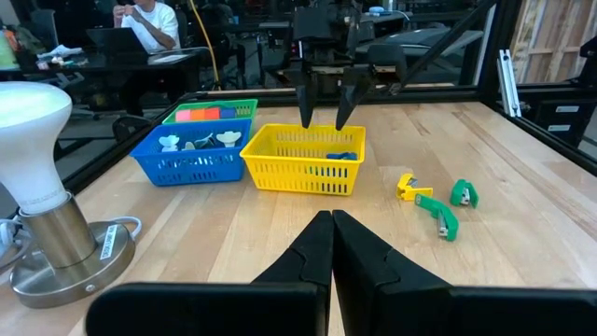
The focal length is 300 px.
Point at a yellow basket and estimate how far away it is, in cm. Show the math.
Position in the image: (303, 161)
Edges: (241, 156), (363, 161)
Apparent span = √((363 - 241)² + (161 - 156)²) = 122 px
True span ≈ 14.7 cm
Distance = focal length × true span / apparent span = 300 × 14.7 / 122 = 36.1 cm
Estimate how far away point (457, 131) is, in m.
0.545
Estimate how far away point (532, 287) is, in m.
0.249
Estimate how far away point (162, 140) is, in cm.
46.7
